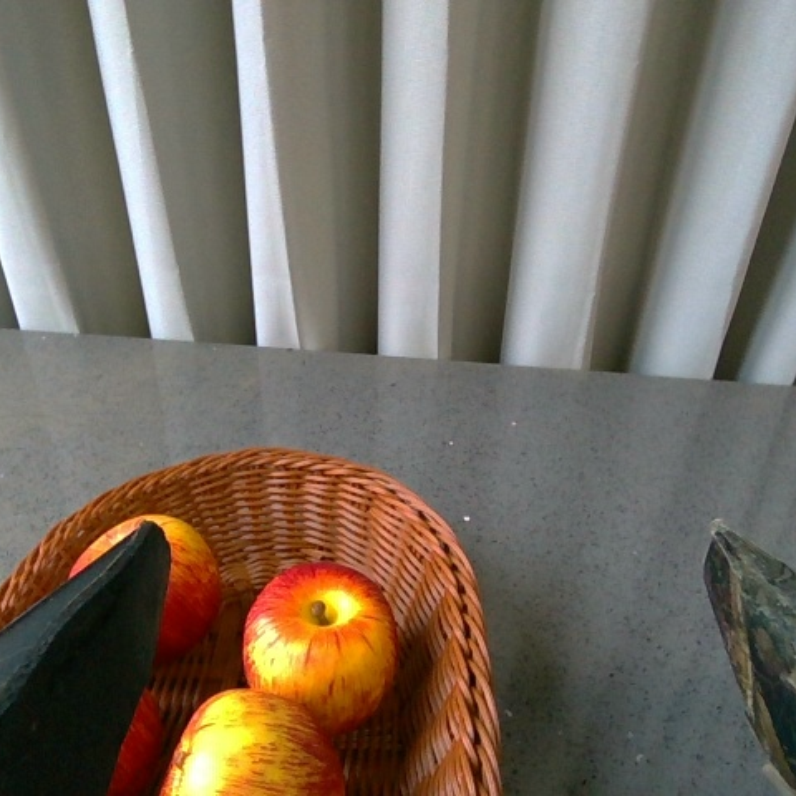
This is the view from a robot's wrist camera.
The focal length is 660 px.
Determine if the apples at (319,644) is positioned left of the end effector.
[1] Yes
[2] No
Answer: [1]
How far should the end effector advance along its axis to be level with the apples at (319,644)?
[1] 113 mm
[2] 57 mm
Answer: [1]
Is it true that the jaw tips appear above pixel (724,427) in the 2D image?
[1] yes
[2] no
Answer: [2]
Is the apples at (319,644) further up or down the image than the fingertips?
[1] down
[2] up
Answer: [1]
